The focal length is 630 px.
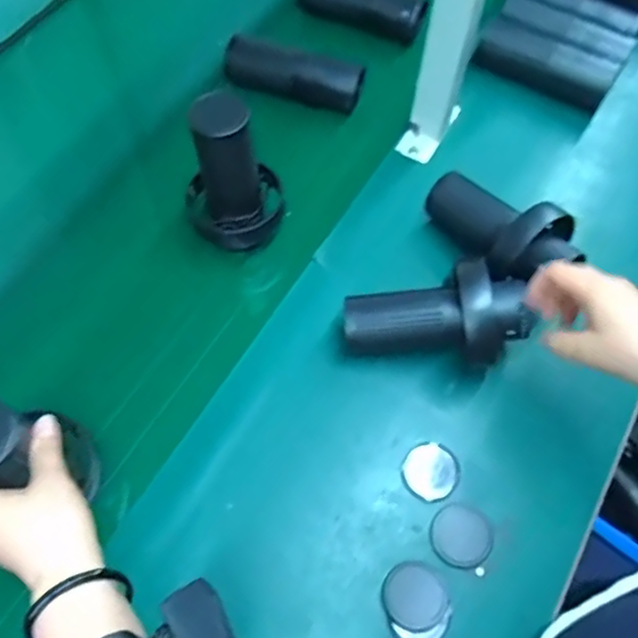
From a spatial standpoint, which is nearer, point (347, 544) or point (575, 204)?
point (347, 544)

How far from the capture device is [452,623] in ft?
1.666

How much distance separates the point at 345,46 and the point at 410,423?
55.5 cm

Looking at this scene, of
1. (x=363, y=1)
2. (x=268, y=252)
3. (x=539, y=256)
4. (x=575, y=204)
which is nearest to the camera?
(x=539, y=256)

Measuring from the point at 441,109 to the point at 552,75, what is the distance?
179 millimetres

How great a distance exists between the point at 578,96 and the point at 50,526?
715 mm

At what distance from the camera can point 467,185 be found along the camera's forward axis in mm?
642

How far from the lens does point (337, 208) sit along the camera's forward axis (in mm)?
967

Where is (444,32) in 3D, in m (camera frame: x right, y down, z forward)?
(0.122, -0.278, 0.613)

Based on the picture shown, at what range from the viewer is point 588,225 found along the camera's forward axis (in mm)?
727

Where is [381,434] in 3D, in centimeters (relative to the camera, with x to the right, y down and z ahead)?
(5.8, 10.6, 57.9)

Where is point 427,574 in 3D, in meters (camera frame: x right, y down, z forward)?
(0.089, 0.211, 0.522)

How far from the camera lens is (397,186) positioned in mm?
760

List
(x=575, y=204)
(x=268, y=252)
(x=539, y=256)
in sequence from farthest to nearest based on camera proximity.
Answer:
(x=268, y=252), (x=575, y=204), (x=539, y=256)

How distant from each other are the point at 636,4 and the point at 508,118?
22.6cm

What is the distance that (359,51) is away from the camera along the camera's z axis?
85.9 centimetres

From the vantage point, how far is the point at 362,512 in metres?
0.547

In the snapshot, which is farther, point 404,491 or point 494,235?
point 494,235

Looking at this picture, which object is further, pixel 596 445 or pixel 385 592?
pixel 596 445

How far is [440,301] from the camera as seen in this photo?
21.76 inches

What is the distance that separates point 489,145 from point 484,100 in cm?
6.3

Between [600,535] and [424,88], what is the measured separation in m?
0.669

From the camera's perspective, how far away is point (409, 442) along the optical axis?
0.580m
